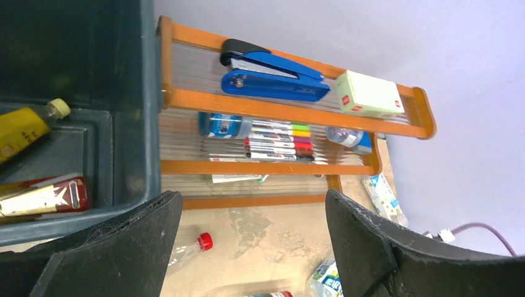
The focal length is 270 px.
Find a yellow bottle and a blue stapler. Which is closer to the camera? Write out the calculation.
Yellow bottle: pixel (26, 123), depth ≈ 39.8 cm
Blue stapler: pixel (263, 75), depth ≈ 30.9 cm
Compare the depths: 30.9 < 39.8
Answer: blue stapler
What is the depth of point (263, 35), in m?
0.430
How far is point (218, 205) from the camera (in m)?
0.547
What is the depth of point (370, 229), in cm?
8.8
